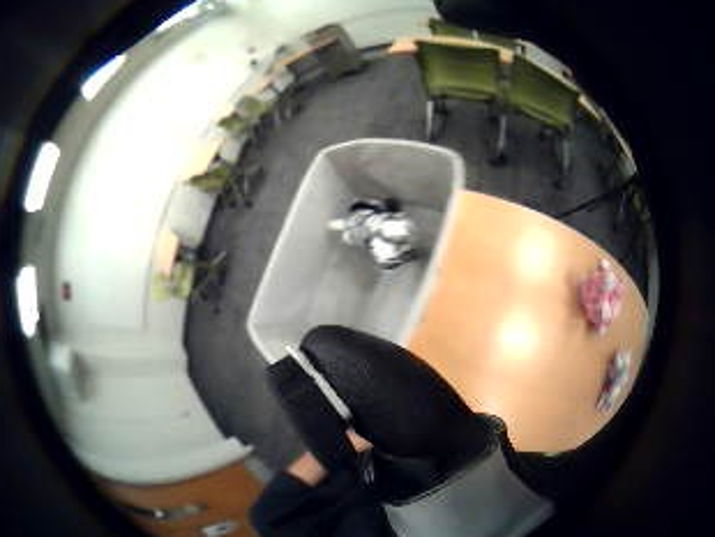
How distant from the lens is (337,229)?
0.392m

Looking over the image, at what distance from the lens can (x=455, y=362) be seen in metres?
0.292

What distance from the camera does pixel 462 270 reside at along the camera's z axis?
0.322 metres

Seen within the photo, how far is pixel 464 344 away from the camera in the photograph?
0.967ft

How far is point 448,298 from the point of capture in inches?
12.59

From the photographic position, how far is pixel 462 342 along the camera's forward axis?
0.973ft

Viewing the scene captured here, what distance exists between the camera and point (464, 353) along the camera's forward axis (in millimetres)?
290

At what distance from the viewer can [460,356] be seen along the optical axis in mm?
292
